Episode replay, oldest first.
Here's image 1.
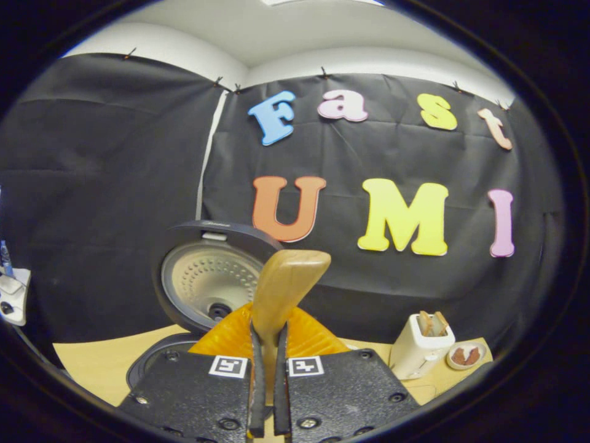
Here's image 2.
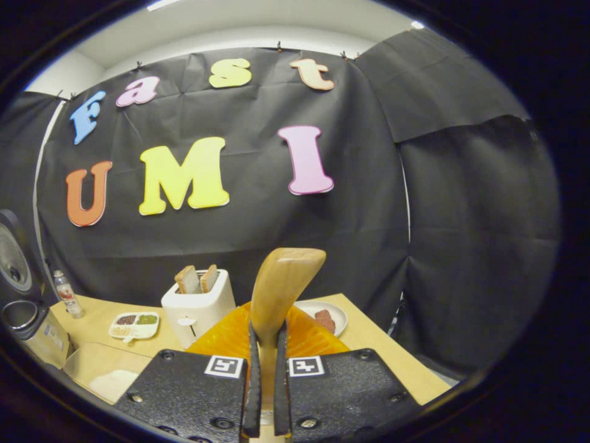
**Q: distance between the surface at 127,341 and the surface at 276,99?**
1.085 m

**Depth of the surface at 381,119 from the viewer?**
0.774 m

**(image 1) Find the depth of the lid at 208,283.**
0.250 m

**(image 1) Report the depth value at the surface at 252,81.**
0.954 m

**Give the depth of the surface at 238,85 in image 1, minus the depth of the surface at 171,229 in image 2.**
0.364 m

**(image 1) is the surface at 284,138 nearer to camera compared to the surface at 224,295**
no

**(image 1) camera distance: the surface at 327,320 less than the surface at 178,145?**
yes

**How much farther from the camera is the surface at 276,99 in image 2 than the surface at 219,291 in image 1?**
0.431 m

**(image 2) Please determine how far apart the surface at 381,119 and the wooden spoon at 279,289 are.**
1.007 m

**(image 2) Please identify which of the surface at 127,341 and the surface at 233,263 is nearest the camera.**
the surface at 127,341

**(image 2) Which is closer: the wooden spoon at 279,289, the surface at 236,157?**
the wooden spoon at 279,289

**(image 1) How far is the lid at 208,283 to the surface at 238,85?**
1.322 m

